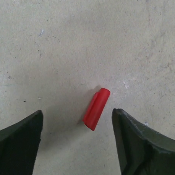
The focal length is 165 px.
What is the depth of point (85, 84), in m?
0.168
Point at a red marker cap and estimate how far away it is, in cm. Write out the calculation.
Location: (96, 108)
Opposite edges: (87, 126), (104, 88)
Span in the image = √((104 - 87)² + (126 - 88)²) = 42 px
Physical span ≈ 4.3 cm
Depth = focal length · physical span / span in the image = 165 · 4.3 / 42 = 16.9 cm
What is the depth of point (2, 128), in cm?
15.1
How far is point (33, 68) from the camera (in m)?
0.152
